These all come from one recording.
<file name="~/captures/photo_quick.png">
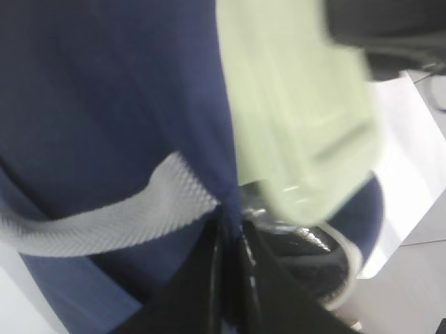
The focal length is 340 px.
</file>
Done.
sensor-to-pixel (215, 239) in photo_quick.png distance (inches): 4.0
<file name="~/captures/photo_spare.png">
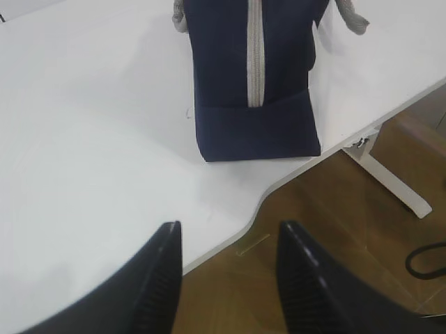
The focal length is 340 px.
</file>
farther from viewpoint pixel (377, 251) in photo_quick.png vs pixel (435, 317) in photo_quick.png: pixel (435, 317) in photo_quick.png
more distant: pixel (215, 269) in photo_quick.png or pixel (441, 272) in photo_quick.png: pixel (441, 272) in photo_quick.png
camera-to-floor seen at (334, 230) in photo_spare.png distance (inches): 44.9
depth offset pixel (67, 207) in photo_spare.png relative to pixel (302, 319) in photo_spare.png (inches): 11.1
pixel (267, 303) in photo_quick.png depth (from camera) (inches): 2.8
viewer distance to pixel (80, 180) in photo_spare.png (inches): 15.4
